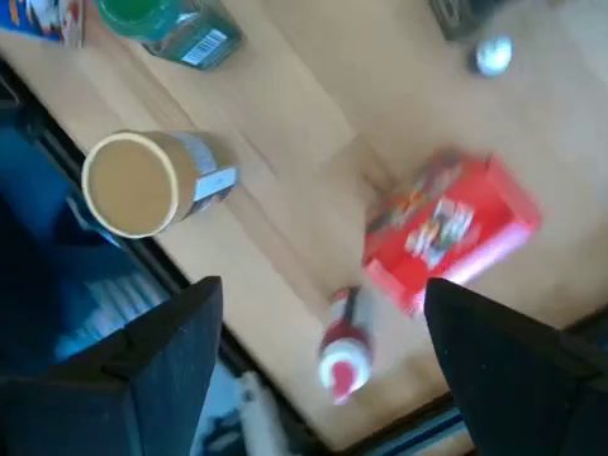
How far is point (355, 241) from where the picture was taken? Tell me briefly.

The depth of point (355, 241) is 319 millimetres.

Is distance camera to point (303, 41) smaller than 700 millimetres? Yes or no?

yes

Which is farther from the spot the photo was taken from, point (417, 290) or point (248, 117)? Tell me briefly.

Given point (417, 290) and point (248, 117), the farther one from the lens is point (248, 117).

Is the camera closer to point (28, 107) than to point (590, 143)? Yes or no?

no

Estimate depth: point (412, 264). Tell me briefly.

In camera coordinates, point (412, 264) has a depth of 189 millimetres.

